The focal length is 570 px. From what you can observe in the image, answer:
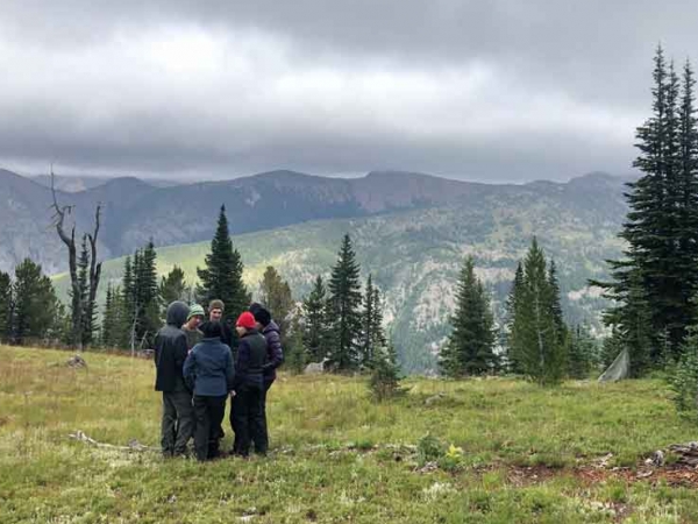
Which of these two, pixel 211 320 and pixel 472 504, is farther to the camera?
pixel 211 320

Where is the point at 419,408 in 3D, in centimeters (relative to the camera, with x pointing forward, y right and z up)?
(1804, 226, -467)

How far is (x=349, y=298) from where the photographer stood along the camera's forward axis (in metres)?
66.4

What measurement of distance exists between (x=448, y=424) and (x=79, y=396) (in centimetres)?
1353

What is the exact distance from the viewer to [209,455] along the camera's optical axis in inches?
469

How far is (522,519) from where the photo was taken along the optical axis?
8064 mm

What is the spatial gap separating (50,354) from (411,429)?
2750cm

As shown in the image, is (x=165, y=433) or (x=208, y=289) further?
(x=208, y=289)

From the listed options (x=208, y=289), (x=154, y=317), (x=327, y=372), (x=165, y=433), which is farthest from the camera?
(x=154, y=317)

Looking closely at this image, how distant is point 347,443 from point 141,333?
71.2 m

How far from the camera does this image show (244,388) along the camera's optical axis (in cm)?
1202

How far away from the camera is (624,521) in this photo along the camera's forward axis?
7.74m

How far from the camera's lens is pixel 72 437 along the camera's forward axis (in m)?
13.8

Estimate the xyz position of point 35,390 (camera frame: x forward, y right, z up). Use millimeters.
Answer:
(21981, -11747, -4839)

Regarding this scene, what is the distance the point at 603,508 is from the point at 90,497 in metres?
8.01

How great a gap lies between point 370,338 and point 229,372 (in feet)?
188

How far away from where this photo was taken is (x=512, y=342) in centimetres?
3195

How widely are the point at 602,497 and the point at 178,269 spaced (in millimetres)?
76091

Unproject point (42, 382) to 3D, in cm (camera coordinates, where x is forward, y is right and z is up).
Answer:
(2334, -1220, -481)

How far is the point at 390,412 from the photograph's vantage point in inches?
666

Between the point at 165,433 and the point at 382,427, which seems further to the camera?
the point at 382,427

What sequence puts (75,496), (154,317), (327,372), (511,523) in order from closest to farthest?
1. (511,523)
2. (75,496)
3. (327,372)
4. (154,317)

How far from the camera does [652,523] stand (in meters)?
7.56
